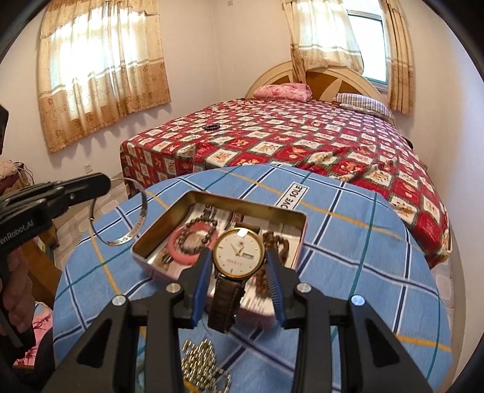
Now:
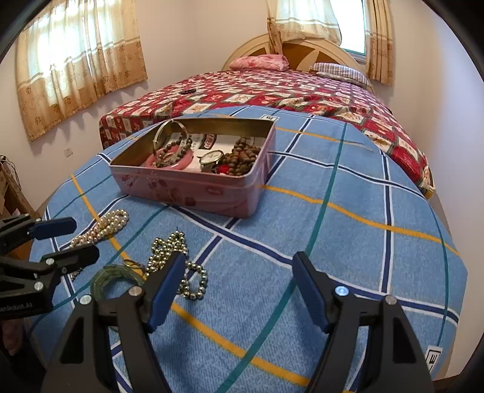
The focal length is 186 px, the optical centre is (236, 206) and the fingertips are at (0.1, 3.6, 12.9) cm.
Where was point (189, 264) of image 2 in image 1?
[216, 368]
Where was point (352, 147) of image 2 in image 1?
[379, 234]
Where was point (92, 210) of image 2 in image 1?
[116, 288]
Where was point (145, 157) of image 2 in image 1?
[167, 231]
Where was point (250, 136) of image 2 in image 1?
[279, 222]
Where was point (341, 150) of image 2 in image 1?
[368, 240]
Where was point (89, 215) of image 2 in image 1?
[113, 292]
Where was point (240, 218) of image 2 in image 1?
[264, 328]
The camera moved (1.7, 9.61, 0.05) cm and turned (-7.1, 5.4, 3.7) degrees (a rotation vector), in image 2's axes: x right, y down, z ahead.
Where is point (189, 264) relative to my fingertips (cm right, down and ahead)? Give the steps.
Same point in image 1: (216, 368)
Lens distortion: too large to triangulate
Depth ≈ 14.5 cm
Right of the camera ≈ -3.9 cm
Down from the camera ≈ 4.9 cm
From the fingertips = (right, down, depth) - fingertips = (-3.9, 4.9, 14.5) - (0.1, 3.6, 12.9) = (-4.0, 1.3, 1.6) cm
Between the fingers? maybe
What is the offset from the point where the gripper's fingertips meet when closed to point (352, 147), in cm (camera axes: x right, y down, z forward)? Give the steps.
Same point in image 1: (379, 234)
Lens distortion: too large to triangulate
Depth ≈ 24.6 cm
Right of the camera ≈ 18.7 cm
Down from the camera ≈ -9.6 cm
From the fingertips = (right, down, depth) - fingertips = (18.7, -9.6, 24.6) - (0.1, 3.6, 12.9) = (18.6, -13.2, 11.7) cm
Between the fingers? no
